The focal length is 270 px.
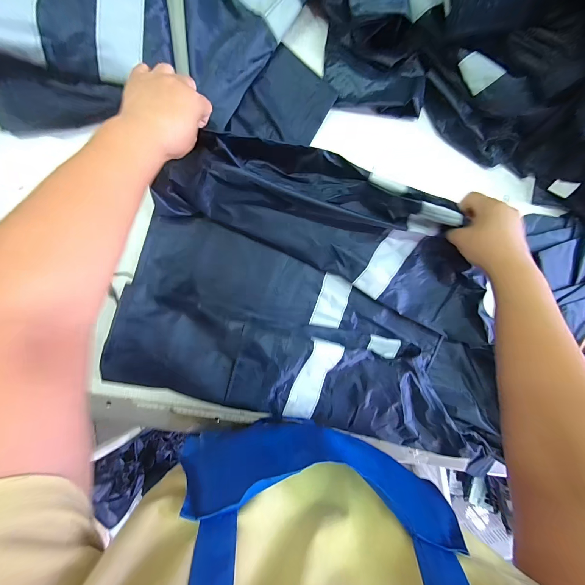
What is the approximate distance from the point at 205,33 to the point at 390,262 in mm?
429

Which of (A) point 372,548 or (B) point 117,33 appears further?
(B) point 117,33

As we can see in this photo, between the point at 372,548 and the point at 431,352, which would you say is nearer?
the point at 372,548

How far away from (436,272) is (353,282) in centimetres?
14.0

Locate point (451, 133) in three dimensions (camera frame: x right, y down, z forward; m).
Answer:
(0.262, -0.263, 0.461)

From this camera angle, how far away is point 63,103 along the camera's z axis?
366 mm

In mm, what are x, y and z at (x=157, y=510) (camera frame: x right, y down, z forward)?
(-86, 139, 165)

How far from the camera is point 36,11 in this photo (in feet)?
1.02

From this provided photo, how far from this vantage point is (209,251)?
0.43 metres

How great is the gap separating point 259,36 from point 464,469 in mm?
839

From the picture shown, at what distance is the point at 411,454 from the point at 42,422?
575 millimetres

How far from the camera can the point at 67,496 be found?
5.24 inches

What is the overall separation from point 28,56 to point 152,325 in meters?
0.36

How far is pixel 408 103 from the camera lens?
0.42m

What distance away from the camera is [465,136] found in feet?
1.50

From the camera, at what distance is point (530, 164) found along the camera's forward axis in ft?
1.52

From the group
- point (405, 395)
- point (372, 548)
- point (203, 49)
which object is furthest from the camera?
point (405, 395)

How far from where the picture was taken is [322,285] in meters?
0.46

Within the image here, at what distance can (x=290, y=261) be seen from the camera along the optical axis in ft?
1.46

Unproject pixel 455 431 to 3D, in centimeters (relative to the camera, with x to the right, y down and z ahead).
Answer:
(27.7, 23.8, 46.4)

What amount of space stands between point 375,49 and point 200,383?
578 mm

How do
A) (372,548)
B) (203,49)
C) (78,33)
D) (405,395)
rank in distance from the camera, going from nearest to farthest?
(372,548) < (78,33) < (203,49) < (405,395)

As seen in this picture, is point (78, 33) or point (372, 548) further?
point (78, 33)
